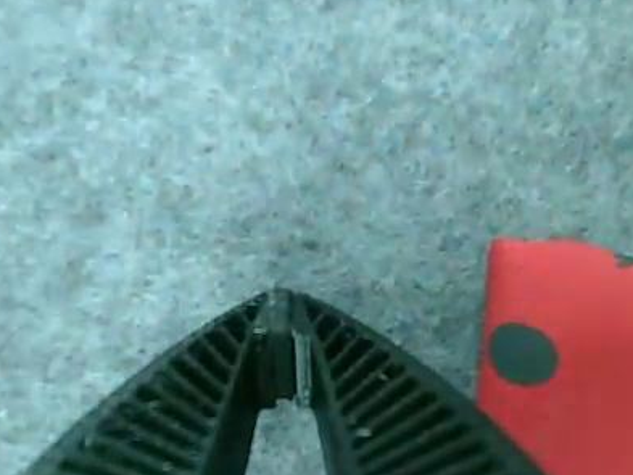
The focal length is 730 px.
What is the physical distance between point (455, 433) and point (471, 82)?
54 millimetres

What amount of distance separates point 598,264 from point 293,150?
54mm

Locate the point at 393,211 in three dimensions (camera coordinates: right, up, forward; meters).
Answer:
(0.013, 0.004, 0.117)

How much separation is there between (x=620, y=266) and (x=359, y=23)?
2.32 inches

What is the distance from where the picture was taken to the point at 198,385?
10.4 centimetres

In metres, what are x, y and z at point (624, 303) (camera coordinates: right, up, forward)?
(0.051, -0.011, 0.121)

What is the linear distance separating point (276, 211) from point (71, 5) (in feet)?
0.142

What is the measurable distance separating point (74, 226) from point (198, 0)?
4.0 cm

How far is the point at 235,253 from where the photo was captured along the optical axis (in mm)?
118

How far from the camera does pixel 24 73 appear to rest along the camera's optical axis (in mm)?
110

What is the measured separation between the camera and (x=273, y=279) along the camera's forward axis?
0.119m

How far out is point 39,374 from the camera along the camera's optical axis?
12.2cm

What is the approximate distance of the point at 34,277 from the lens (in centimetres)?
11.8

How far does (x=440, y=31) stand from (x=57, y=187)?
0.210 ft

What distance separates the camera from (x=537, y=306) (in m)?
0.121

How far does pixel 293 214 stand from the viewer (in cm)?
11.7

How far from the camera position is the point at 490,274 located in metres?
0.121

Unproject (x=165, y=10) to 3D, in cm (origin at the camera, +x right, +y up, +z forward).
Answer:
(-2.3, 3.4, 10.8)
